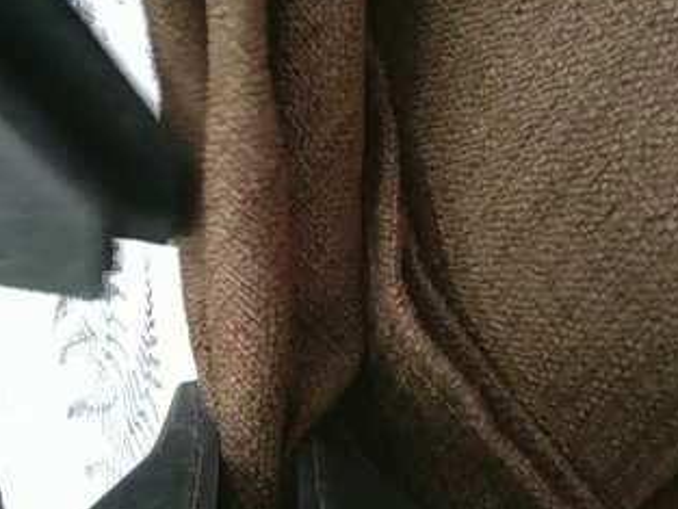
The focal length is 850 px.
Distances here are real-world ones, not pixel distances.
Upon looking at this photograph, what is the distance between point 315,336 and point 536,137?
1.48 inches

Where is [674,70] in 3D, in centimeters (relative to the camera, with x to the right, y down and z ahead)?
(3.4, -1.8, 8.9)

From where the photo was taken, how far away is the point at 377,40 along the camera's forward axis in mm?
123

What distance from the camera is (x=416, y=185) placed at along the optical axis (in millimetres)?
119

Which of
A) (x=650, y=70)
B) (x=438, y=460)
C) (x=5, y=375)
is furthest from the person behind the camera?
(x=5, y=375)

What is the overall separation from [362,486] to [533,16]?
5.8cm

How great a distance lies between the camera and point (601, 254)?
0.097 m

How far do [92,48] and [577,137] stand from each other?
0.205 feet

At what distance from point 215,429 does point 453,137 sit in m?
0.050

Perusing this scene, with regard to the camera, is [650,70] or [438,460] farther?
[438,460]

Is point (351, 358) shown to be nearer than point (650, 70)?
No

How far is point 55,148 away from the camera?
9.8cm

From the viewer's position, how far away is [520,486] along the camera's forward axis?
105 millimetres

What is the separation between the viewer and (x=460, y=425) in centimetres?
11.0

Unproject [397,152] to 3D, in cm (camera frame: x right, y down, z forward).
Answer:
(0.8, -1.4, 11.9)

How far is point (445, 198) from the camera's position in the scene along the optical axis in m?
0.115

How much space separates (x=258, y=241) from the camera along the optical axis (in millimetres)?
102

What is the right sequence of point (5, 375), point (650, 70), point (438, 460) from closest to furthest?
point (650, 70) → point (438, 460) → point (5, 375)

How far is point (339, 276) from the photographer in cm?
11.5

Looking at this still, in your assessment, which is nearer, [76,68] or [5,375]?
[76,68]

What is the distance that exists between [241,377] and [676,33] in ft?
0.199

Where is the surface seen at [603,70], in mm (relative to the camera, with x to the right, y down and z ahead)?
(29, -20, 96)

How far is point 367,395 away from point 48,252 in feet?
0.163
